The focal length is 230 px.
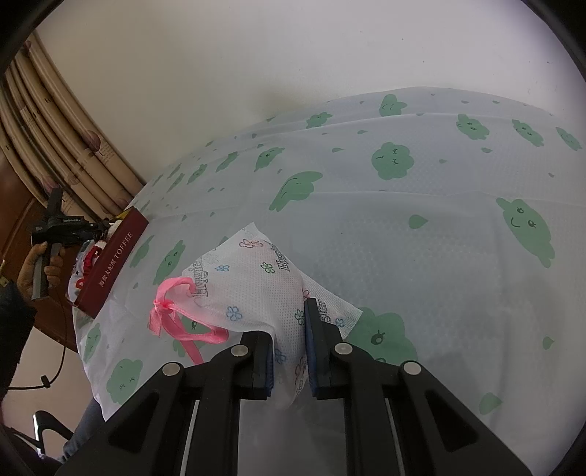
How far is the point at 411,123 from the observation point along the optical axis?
0.721 feet

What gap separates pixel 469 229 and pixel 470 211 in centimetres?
1.8

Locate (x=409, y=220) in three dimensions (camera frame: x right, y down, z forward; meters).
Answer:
(0.082, -0.020, 0.143)

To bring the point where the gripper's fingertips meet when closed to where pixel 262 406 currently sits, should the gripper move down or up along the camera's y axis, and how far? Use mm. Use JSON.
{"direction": "down", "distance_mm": 52}

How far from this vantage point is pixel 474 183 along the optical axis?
0.133m

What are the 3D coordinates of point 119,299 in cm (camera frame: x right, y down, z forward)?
(-25.4, 7.5, 25.8)

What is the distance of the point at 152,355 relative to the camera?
163 mm

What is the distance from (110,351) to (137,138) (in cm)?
79.2

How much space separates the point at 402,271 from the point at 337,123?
262 mm

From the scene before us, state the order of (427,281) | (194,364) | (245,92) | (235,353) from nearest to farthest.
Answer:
(235,353) < (427,281) < (194,364) < (245,92)

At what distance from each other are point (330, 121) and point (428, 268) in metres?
0.282

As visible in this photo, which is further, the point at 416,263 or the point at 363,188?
the point at 363,188

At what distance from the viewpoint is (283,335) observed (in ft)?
0.318

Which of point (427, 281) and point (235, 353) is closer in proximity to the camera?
point (235, 353)

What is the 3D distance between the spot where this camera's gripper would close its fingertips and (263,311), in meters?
0.034

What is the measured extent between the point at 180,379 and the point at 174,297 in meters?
0.050

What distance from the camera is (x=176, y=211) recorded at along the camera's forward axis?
353 millimetres

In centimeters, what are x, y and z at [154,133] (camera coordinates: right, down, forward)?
(-47.1, -39.4, 59.7)

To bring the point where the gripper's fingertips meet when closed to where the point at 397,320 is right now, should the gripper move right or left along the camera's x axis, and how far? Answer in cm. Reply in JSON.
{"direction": "right", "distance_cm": 5.5}

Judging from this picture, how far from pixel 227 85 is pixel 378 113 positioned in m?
0.344

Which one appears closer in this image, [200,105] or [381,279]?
[381,279]

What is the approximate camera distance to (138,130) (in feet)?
1.964

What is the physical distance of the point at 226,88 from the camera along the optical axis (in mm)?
406

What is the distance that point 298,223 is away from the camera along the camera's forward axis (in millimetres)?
187

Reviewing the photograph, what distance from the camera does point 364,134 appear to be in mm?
243

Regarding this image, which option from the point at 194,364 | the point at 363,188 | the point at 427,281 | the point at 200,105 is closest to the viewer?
the point at 427,281

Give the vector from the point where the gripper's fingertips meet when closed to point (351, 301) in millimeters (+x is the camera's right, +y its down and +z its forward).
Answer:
(33, -6, -3)
